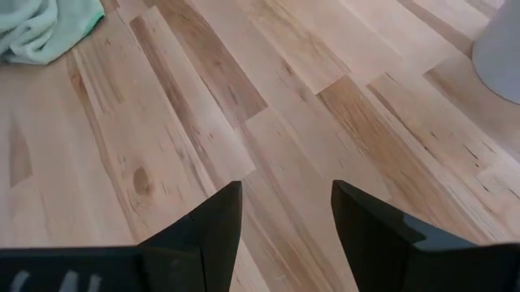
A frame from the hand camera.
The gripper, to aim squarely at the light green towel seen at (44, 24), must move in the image up.
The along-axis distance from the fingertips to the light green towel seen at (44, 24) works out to 28 cm.
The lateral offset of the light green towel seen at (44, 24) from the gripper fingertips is 30 cm left.
